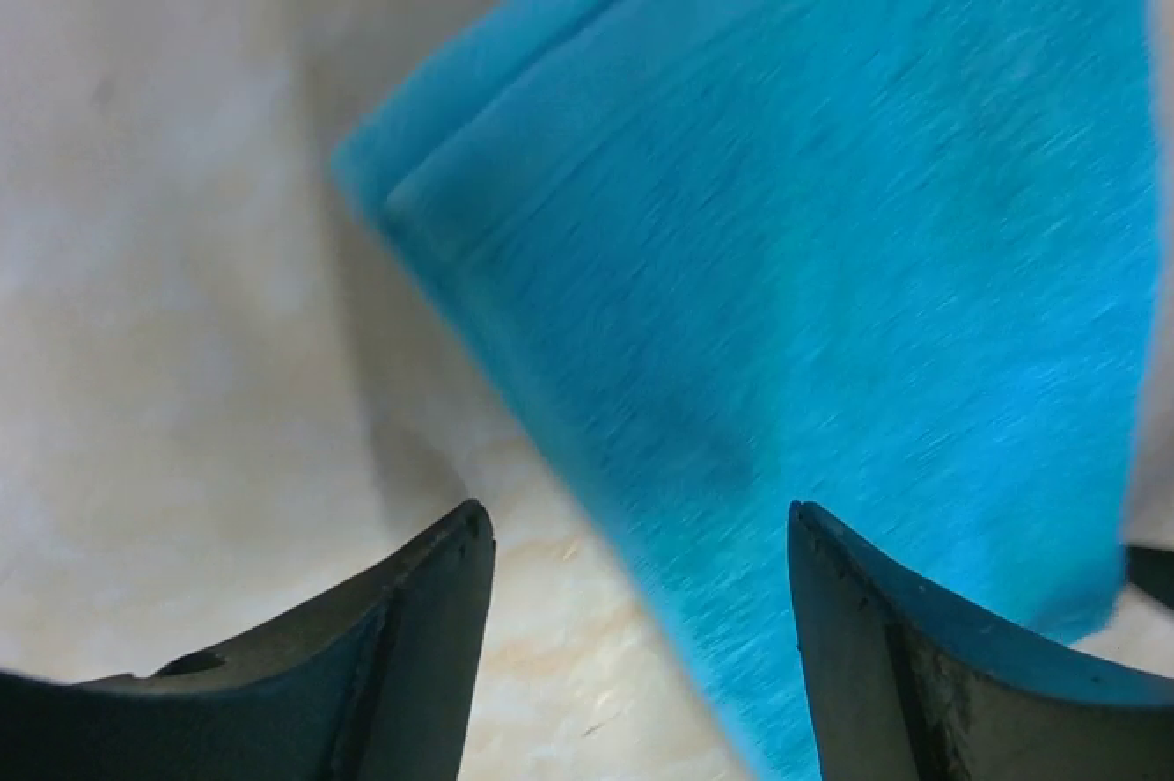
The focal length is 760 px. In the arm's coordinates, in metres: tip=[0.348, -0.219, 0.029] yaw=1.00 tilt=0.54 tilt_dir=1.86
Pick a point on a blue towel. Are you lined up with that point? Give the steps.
Blue towel: at (764, 220)
Where the gripper would land: (616, 487)
Error right in the picture: about 0.029 m
Error up in the picture: about 0.054 m
Picture right, in the arm's axes = (cos(yaw), sin(yaw)) = (cos(1.00), sin(1.00)) = (0.540, 0.841)
Picture up, in the arm's axes = (-sin(yaw), cos(yaw)) = (-0.841, 0.540)
Move = error right * picture right + error up * picture up = 0.029 * (0.540, 0.841) + 0.054 * (-0.841, 0.540) = (-0.030, 0.054) m
New position = tip + move = (0.348, -0.219) + (-0.030, 0.054) = (0.318, -0.165) m
Length of the move = sqrt((-0.030)^2 + 0.054^2) = 0.062 m
Lined up (within 0.02 m)? 0.062 >= 0.02, so no
